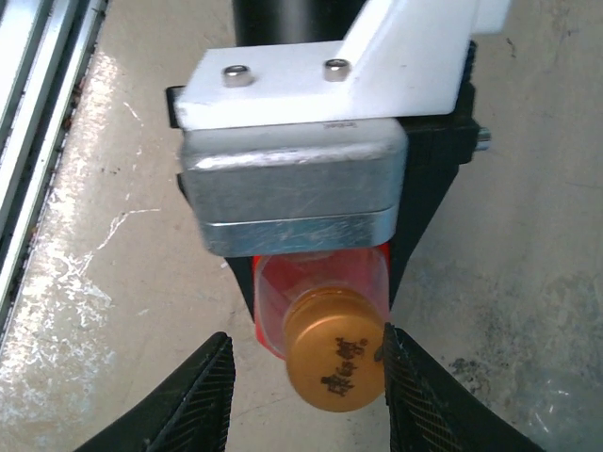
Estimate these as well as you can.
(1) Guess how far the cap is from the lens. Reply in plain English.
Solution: That's 0.093 metres.
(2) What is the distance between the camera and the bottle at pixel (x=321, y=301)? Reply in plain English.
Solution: The depth is 0.102 metres.
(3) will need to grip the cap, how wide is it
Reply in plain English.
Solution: About 0.024 metres.
